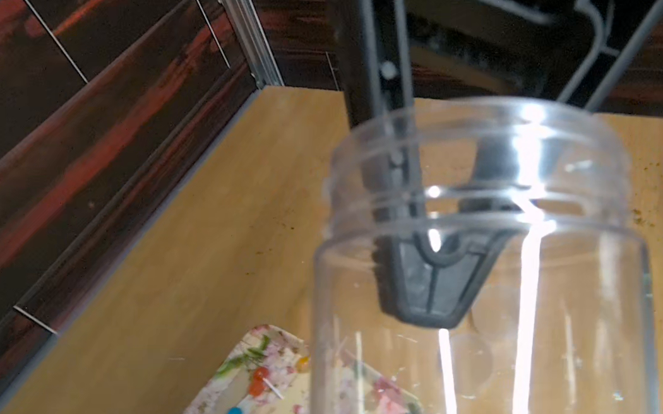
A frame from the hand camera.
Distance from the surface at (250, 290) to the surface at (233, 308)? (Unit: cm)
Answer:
Estimated: 2.6 cm.
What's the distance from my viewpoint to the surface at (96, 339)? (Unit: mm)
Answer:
Depth: 533 mm.
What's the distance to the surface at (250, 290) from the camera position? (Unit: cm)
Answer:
Somewhere near 51.6 cm.
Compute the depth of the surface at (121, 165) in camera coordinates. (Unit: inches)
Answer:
24.8 in.
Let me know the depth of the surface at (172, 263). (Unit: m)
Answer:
The camera is 0.581 m from the surface at (172, 263).
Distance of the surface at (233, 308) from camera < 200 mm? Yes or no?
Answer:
No
